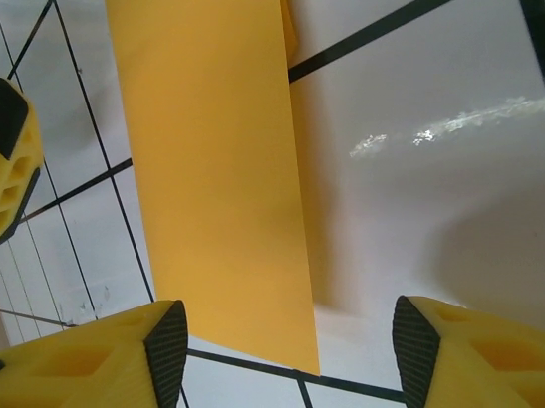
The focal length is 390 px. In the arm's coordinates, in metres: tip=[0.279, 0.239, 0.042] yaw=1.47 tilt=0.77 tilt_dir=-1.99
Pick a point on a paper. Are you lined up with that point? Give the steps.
Paper: pixel (206, 129)
Where the gripper would land if lowered vertically: (361, 270)
Error right in the image ≈ -0.063 m
Error up in the image ≈ 0.038 m
Image right, in the arm's axes = (cos(yaw), sin(yaw)) = (cos(1.47), sin(1.47)) = (0.101, 0.995)
Image up, in the arm's axes = (-sin(yaw), cos(yaw)) = (-0.995, 0.101)
Move = error right × image right + error up × image up = -0.063 × (0.101, 0.995) + 0.038 × (-0.995, 0.101) = (-0.044, -0.059) m
New position = tip + move = (0.279, 0.239) + (-0.044, -0.059) = (0.235, 0.180) m
Length of the move = √((-0.044)² + (-0.059)²) = 0.074 m
Lined up (within 0.02 m)? 0.074 ≥ 0.02, so no
